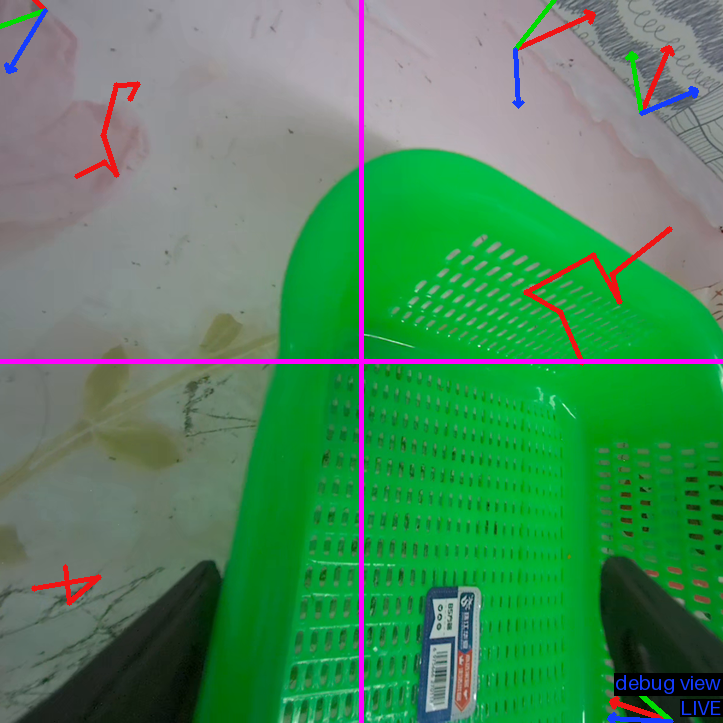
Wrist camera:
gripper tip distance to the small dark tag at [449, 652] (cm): 13
